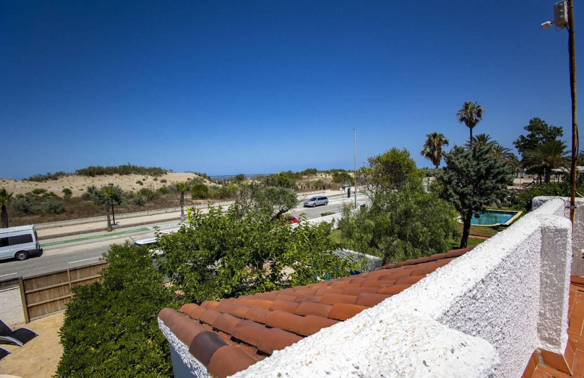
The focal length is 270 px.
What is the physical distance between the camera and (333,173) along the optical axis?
76.8 metres

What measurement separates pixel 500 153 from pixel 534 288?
4926 centimetres

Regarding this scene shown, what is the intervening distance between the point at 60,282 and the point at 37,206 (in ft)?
96.9

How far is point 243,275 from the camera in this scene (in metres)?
5.88

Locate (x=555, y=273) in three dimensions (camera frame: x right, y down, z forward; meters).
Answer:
(3.32, 1.06, 3.38)

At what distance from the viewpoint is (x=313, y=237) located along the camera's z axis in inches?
287

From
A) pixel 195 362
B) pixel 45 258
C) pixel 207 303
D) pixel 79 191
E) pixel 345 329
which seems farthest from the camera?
pixel 79 191

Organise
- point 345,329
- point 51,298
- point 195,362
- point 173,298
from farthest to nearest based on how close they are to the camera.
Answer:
point 51,298
point 173,298
point 195,362
point 345,329

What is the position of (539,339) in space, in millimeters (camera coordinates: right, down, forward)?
(3263, 1998, 3531)

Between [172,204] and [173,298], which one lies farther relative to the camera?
[172,204]

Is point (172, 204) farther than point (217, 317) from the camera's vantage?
Yes

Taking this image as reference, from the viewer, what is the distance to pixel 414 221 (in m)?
11.0

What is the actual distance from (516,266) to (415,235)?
29.7 feet

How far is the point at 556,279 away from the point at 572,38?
7470 mm

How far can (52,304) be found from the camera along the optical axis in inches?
388

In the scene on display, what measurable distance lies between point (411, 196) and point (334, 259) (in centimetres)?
615

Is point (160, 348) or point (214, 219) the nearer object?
point (160, 348)

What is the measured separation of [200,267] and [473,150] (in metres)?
17.0

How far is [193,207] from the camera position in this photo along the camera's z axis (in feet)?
23.0

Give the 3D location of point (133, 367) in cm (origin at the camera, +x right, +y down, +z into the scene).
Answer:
(-213, 240, 359)

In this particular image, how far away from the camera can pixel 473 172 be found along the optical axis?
599 inches

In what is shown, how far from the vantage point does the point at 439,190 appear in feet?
46.5

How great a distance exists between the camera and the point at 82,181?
50750 millimetres
